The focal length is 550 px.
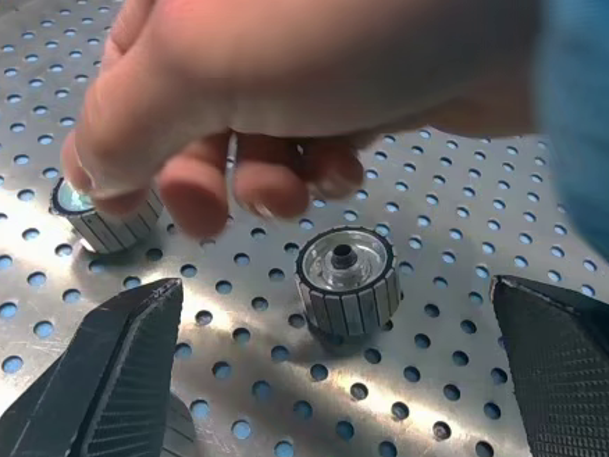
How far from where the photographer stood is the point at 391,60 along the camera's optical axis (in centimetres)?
7.5

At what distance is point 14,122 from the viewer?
256 mm

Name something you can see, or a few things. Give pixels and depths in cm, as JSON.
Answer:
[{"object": "roller", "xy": [348, 279], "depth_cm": 19.6}]

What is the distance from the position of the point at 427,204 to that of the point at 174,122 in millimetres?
193

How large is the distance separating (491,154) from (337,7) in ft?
0.831

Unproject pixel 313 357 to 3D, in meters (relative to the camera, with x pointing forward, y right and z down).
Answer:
(0.202, 0.003, 0.048)

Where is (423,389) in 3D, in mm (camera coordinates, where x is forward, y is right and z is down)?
(203, 43, 59)

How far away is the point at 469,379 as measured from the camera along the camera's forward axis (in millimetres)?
209

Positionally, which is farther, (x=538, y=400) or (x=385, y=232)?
(x=385, y=232)

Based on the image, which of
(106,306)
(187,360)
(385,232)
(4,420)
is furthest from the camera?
(385,232)

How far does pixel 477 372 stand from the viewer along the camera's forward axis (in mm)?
211

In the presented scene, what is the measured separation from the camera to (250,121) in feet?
0.296

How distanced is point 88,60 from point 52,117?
52mm

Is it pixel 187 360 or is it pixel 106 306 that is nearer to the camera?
pixel 106 306

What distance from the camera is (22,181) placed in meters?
0.233

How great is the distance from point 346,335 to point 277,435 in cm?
4.3

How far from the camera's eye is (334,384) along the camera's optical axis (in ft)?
0.646

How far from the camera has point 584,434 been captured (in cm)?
7.5
